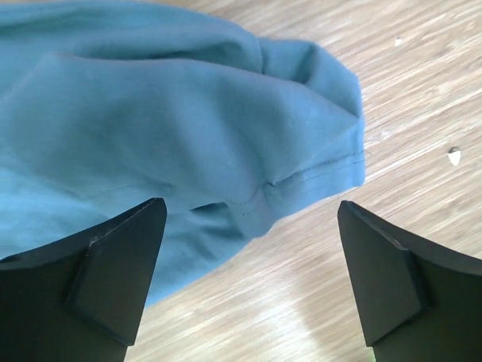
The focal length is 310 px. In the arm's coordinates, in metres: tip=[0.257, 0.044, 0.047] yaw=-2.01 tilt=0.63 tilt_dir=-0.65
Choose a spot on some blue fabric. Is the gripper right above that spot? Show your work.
Blue fabric: pixel (135, 101)
Spot straight below the gripper: (246, 200)
Offset right in the image ≈ -0.049 m
Offset up in the image ≈ 0.050 m
Image right, in the arm's axes = (cos(yaw), sin(yaw)) = (cos(-2.01), sin(-2.01)) = (-0.425, -0.905)
Image up, in the arm's axes = (-sin(yaw), cos(yaw)) = (0.905, -0.425)
Move = offset right × image right + offset up × image up = -0.049 × (-0.425, -0.905) + 0.050 × (0.905, -0.425) = (0.066, 0.023) m
Target = tip + move = (0.257, 0.044) + (0.066, 0.023) = (0.323, 0.067) m
Length of the move = √(0.066² + 0.023²) = 0.070 m
Lined up (within 0.02 m)? 0.070 ≥ 0.02, so no
